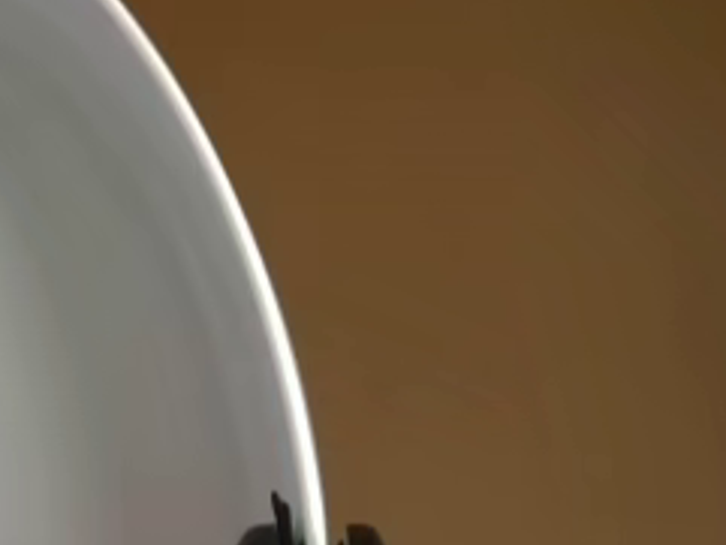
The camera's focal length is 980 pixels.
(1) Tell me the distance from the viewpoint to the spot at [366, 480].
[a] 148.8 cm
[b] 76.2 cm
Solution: b
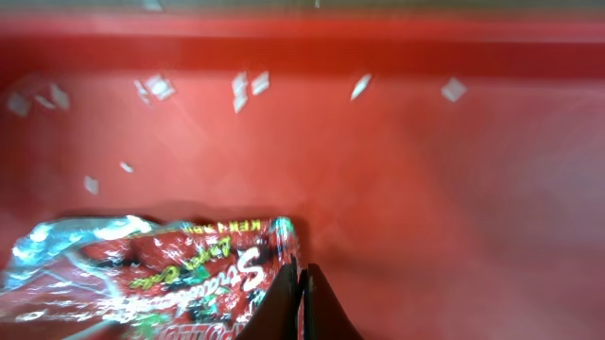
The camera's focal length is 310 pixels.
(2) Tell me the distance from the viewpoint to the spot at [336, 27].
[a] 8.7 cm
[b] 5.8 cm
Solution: a
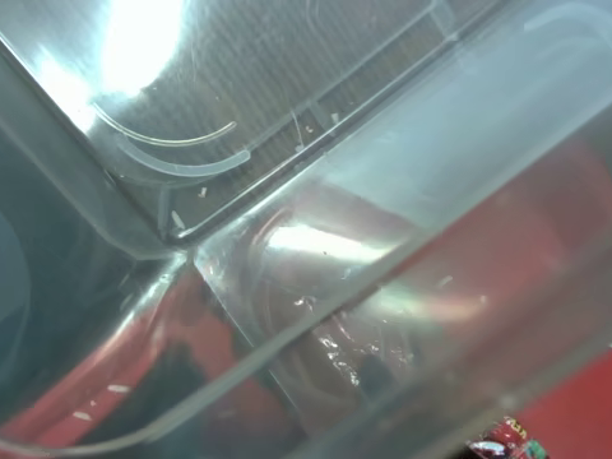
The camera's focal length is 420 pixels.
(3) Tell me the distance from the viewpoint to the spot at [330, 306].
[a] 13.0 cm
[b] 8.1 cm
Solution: a
